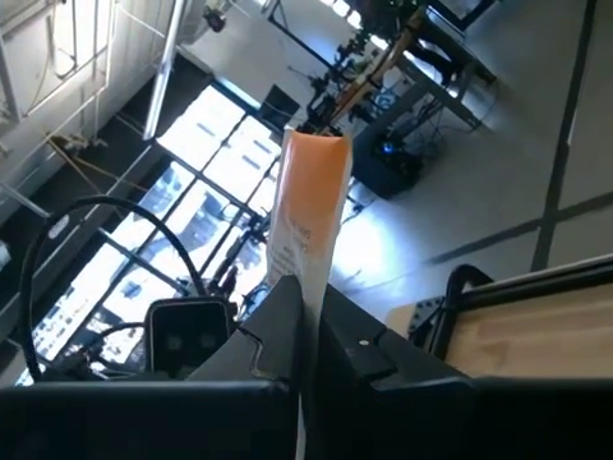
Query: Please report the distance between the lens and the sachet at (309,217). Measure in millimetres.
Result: 92
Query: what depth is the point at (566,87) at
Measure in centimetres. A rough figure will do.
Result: 249
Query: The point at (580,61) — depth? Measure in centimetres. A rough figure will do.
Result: 254
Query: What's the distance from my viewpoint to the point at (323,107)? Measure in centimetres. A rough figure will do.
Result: 385
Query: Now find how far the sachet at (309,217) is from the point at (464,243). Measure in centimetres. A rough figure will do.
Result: 243
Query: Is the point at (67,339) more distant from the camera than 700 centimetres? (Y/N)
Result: N
